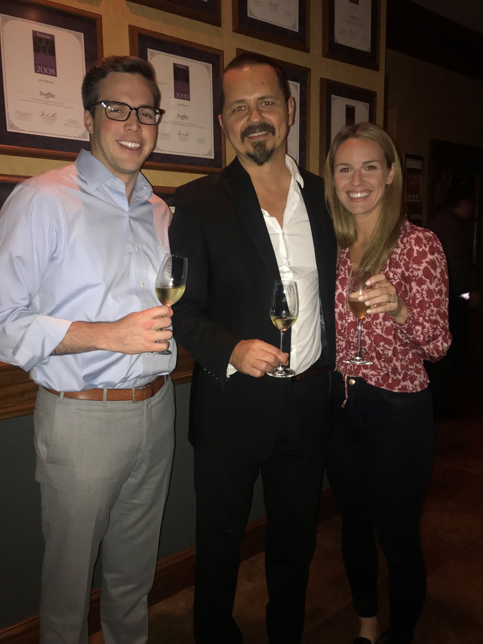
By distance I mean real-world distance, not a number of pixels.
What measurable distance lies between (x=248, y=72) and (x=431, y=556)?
8.81 ft

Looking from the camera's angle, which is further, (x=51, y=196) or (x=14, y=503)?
(x=14, y=503)

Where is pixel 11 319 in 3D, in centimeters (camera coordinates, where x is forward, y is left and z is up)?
(136, 70, 1)

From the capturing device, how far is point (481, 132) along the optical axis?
5.77 metres

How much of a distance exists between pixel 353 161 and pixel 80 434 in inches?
58.8

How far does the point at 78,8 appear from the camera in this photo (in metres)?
1.77

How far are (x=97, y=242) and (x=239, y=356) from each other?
2.03 ft

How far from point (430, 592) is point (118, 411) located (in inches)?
75.0

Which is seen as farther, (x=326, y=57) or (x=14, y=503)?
(x=326, y=57)

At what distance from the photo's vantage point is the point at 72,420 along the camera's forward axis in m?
1.50

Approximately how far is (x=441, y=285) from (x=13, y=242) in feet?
4.91

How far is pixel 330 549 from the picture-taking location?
104 inches

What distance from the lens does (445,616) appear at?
7.00 ft

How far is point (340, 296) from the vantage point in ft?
6.05

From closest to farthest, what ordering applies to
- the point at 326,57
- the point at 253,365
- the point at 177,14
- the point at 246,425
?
the point at 253,365 < the point at 246,425 < the point at 177,14 < the point at 326,57

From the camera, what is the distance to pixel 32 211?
143cm

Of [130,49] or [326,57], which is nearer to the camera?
[130,49]

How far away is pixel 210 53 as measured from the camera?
7.04ft

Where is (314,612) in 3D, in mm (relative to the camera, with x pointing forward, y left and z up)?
(2166, -353, -1402)

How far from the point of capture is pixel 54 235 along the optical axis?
4.82 ft

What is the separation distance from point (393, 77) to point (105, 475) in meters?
4.71

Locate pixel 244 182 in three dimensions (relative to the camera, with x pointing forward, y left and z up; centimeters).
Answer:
(175, -1, 55)

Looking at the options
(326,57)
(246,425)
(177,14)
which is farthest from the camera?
(326,57)
